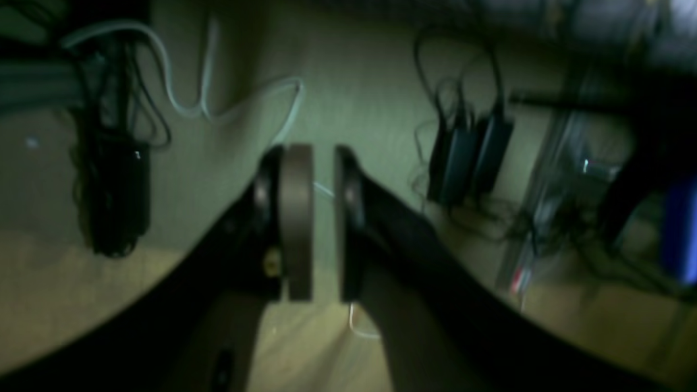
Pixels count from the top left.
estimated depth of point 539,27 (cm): 13.2
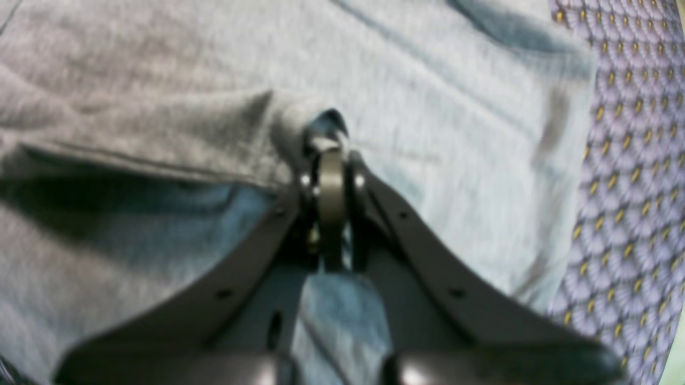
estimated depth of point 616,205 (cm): 23.8
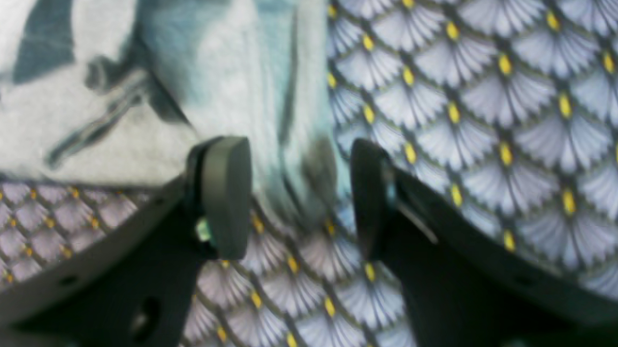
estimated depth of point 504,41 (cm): 13.6
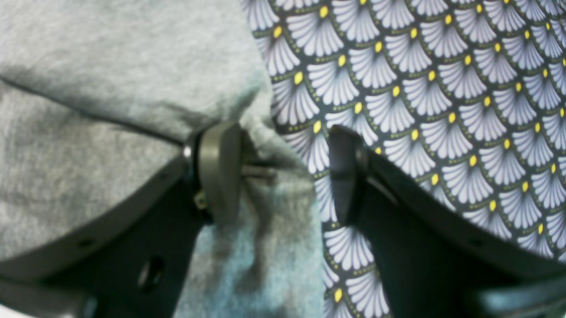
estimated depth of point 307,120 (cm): 12.3
